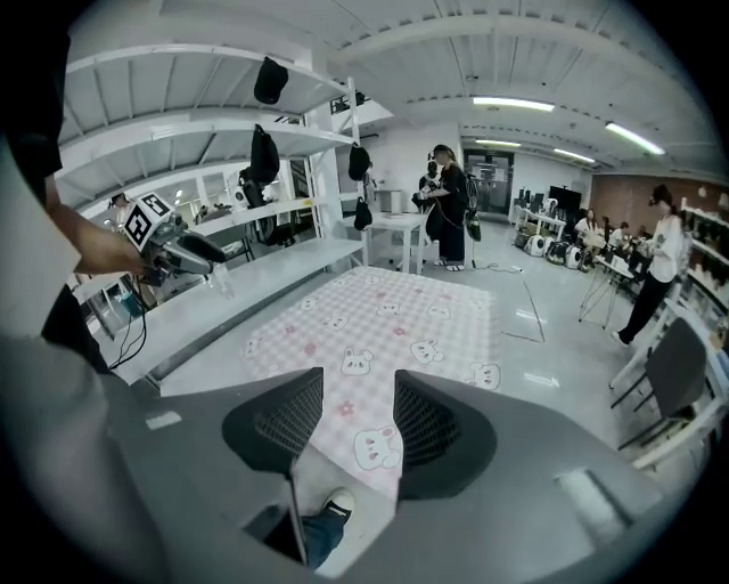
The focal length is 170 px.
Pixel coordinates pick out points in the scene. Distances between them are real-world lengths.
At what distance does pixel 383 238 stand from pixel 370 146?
3184mm

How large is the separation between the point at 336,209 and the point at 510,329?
2.054 meters

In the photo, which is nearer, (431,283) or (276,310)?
(431,283)

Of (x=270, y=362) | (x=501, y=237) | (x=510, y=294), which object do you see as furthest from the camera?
(x=501, y=237)

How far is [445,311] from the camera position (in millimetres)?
551

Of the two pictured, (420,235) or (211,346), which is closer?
(211,346)

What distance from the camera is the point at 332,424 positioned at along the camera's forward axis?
0.287 m

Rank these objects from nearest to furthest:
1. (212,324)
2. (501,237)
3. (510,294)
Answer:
(212,324)
(510,294)
(501,237)

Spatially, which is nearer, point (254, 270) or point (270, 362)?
point (270, 362)

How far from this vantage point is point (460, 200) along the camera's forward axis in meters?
1.752

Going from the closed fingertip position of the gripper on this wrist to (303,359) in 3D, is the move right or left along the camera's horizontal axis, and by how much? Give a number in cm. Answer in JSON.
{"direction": "left", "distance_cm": 15.2}

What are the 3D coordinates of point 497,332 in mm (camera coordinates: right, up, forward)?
(404, -139, 426)

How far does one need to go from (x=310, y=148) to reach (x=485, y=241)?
147.10 inches

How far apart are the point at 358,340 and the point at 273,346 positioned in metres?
0.262

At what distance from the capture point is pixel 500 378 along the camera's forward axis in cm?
30.2

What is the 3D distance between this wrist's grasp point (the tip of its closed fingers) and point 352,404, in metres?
0.295

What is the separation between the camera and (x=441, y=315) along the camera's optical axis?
542mm

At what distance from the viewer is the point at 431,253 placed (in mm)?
2738

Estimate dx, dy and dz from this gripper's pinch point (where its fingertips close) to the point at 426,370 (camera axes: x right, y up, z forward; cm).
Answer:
(16.5, -15.2, 27.3)

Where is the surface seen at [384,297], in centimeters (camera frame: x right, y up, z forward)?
(8.8, -4.4, 66.6)

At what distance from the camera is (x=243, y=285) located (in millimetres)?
918

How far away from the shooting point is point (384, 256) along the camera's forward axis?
2763 mm

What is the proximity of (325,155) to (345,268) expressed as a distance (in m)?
1.238

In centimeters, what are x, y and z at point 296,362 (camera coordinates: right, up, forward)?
(-17.7, -20.8, 43.0)

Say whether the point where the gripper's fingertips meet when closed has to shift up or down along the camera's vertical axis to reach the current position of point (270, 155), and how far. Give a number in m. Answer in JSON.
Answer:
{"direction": "up", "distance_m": 0.624}

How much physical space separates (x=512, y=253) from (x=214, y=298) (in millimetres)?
4124

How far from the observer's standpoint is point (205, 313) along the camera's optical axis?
681 millimetres
